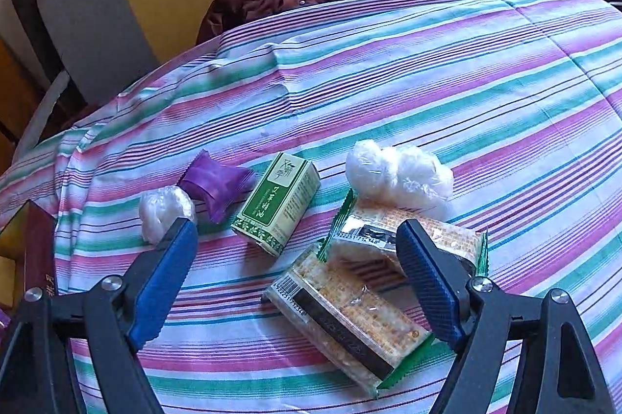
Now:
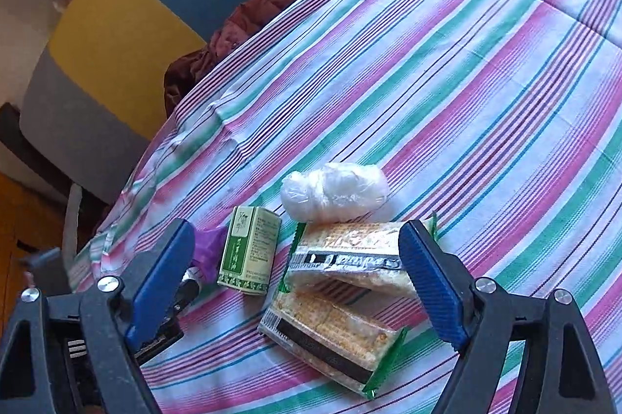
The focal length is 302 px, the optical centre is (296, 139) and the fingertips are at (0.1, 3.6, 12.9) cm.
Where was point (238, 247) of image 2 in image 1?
[273, 195]
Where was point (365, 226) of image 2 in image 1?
[425, 219]
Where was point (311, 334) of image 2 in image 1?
[336, 314]
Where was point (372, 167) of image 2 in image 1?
[444, 167]
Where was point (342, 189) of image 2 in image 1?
[417, 175]
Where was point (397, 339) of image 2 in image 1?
[426, 339]
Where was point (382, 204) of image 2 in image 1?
[440, 204]
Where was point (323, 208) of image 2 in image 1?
[391, 186]
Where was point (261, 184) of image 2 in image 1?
[306, 141]
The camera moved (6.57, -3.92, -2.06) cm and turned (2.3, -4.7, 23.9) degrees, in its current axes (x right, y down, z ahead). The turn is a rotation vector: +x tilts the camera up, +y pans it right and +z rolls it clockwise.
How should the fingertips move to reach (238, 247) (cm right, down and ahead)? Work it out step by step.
Match in image 1: (273, 195)
Lens distortion: small
With the camera's turn undone = (273, 195) rotated by (-2.3, 4.7, -23.9) degrees = (324, 207)
Disparity in x = 324 − 238 = 86 px
Pixels from centre = 324 − 296 = 28 px
Depth = (focal length × move right − pixels from centre × move ahead) / disparity = (302 × 6.57 − 28 × (-2.06)) / 86 = (1984.14 − (-57.68)) / 86 = 2041.82 / 86 = 23.7 cm
Right of the camera ≈ -4.8 cm
Down from the camera ≈ 9.0 cm
From the fingertips = (right, down, depth) − fingertips = (-4.8, 9.0, 23.7) − (0.1, 3.6, 12.9) = (-4.9, 5.4, 10.8) cm
Between the fingers? no
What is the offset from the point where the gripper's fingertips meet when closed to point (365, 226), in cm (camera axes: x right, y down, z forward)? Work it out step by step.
Match in image 1: (425, 219)
Lens distortion: too large to triangulate
Depth ≈ 18.6 cm
Right of the camera ≈ 4.5 cm
Down from the camera ≈ 5.6 cm
From the fingertips = (right, down, depth) − fingertips = (4.5, 5.6, 18.6) − (0.1, 3.6, 12.9) = (4.4, 2.0, 5.7) cm
Between the fingers? no
